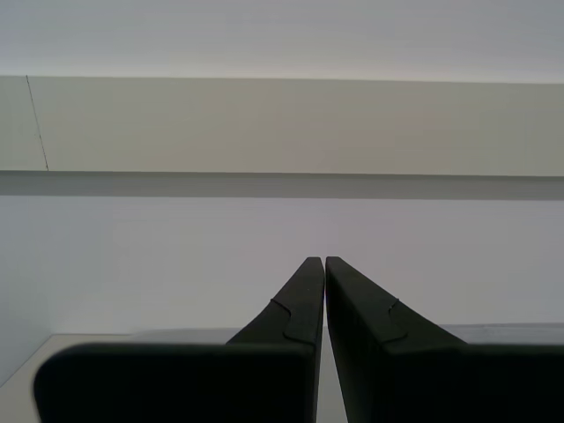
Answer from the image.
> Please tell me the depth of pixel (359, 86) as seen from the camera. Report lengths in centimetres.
43.5 centimetres.
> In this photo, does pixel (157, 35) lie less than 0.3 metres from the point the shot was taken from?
Nope.
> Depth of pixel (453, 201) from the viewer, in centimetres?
53.8 centimetres.
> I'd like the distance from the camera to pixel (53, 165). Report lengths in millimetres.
458 millimetres.
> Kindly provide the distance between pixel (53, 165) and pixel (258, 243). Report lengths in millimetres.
304 millimetres.
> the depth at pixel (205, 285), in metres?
0.576 metres.
